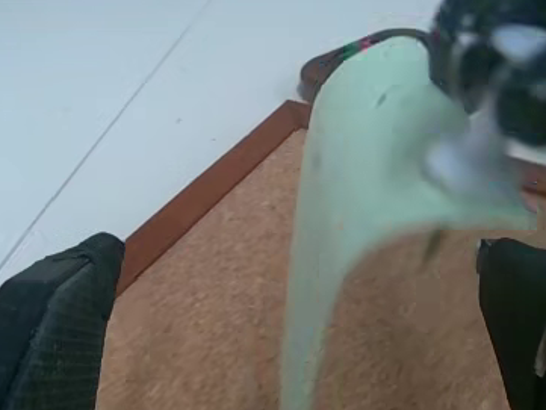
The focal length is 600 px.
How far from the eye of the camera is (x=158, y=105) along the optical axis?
0.336 metres

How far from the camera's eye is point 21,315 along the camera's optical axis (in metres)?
0.067

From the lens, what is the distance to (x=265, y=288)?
0.210 m

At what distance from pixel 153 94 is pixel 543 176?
21.5cm

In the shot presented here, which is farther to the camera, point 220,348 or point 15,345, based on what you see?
point 220,348

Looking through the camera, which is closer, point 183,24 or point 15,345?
point 15,345

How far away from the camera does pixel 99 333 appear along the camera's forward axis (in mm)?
87

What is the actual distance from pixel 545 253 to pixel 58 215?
225 mm

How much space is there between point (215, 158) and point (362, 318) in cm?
12.6

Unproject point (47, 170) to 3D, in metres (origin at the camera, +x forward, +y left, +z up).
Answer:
(0.295, 0.114, 0.017)

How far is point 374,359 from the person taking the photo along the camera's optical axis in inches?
7.20

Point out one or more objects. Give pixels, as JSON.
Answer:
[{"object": "green note", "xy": [360, 238]}]

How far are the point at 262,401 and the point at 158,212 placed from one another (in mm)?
99

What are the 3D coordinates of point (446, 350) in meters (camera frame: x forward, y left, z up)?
(0.183, -0.053, -0.045)

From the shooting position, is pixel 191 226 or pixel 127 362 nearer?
pixel 127 362

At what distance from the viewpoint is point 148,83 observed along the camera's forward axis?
358 mm

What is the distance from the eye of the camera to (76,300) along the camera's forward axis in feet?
0.248

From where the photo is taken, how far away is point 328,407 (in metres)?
0.171
